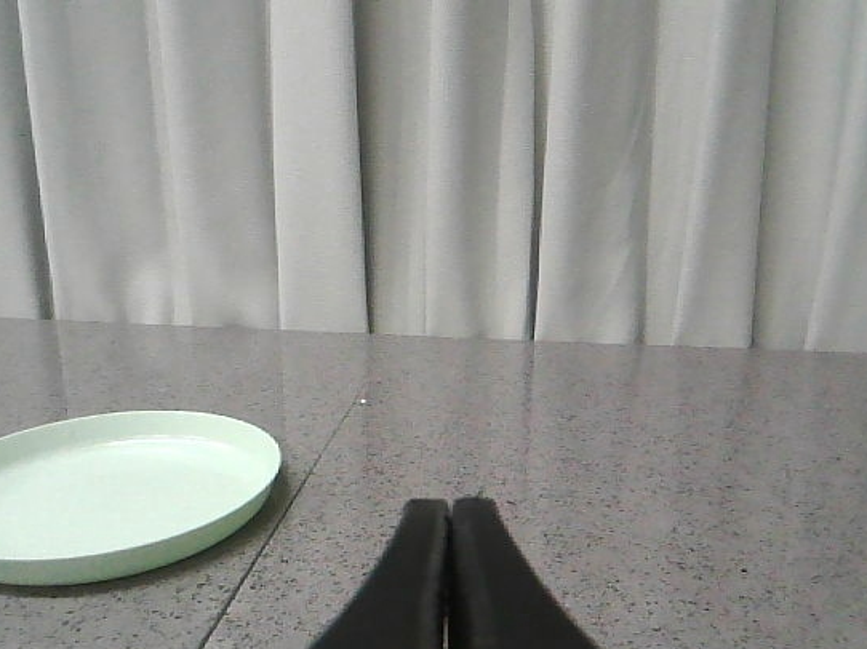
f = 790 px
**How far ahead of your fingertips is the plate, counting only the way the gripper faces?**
11.3 inches or so.

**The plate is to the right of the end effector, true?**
no

